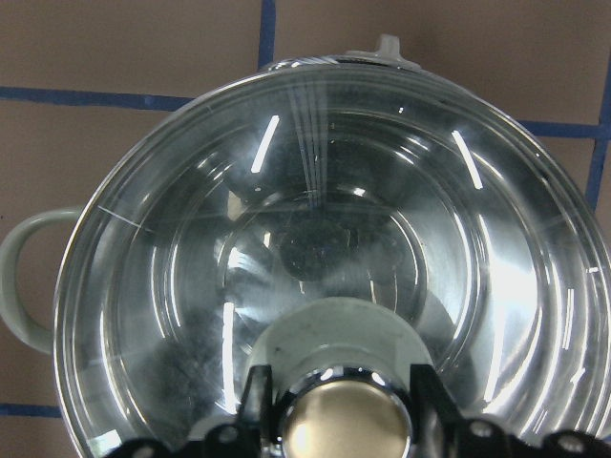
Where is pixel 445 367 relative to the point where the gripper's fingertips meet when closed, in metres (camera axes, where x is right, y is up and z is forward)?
(0.069, -0.024, 0.101)

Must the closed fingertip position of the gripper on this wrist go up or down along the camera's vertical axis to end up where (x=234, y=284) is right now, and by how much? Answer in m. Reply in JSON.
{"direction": "up", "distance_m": 0.025}

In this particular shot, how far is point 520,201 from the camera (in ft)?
0.655

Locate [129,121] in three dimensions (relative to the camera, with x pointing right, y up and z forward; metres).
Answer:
(-0.124, 0.075, 0.308)

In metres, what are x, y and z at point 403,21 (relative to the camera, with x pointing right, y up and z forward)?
(0.065, 0.140, 0.300)

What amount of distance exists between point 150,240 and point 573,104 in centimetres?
29.5

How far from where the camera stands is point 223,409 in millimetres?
255

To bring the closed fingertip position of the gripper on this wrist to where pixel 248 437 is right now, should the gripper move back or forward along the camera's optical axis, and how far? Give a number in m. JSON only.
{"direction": "back", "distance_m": 0.050}

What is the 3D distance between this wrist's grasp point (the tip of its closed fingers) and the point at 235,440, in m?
0.061

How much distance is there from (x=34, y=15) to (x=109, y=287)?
8.52 inches

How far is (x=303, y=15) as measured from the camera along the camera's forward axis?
0.978 ft

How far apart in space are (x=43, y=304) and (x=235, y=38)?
0.787 feet

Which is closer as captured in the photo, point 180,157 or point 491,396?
point 180,157

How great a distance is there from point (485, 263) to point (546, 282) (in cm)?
3.8

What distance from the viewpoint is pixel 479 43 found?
0.303 metres

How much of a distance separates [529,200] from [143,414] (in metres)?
0.207

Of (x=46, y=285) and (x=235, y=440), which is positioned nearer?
(x=235, y=440)

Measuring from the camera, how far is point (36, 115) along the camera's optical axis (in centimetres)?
30.7

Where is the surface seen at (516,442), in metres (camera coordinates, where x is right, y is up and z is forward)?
(0.053, -0.055, 0.113)

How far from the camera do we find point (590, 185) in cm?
32.1

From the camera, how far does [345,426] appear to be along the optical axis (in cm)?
13.3

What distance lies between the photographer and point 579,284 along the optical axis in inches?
7.62

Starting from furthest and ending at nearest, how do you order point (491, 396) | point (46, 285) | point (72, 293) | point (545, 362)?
point (46, 285) → point (491, 396) → point (545, 362) → point (72, 293)

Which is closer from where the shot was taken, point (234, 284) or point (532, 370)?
point (532, 370)

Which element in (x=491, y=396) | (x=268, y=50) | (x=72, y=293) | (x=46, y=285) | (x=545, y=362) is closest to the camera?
(x=72, y=293)

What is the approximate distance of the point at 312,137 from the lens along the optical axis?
0.211m

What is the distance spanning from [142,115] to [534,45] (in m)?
0.274
